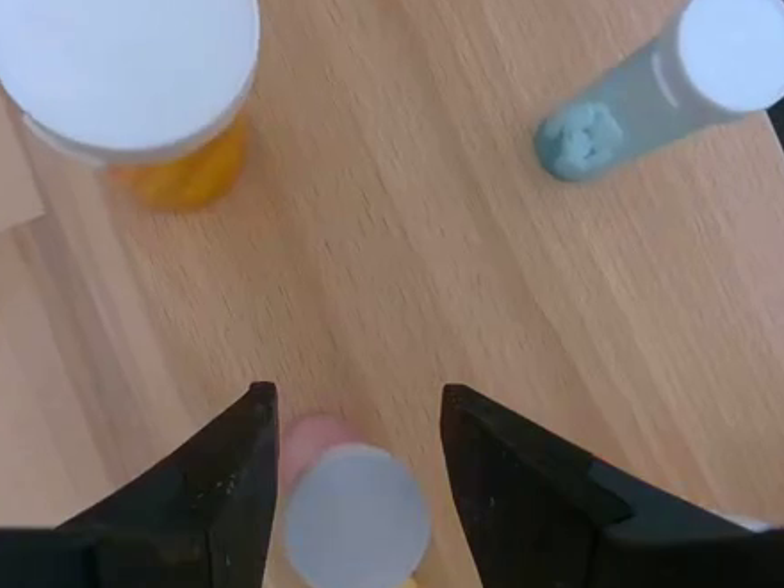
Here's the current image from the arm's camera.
Trimming a strip off just one side edge, which side, left or right, would you crop to cut out the small white-capped bottle located at (715, 70) but keep the white cap located at (125, 56)?
A: right B: left
A: right
If the white cap located at (125, 56) shifted slightly right in the frame, would the horizontal distance between the white cap located at (125, 56) and the small white-capped bottle located at (715, 70) shrink?
A: yes B: no
A: yes
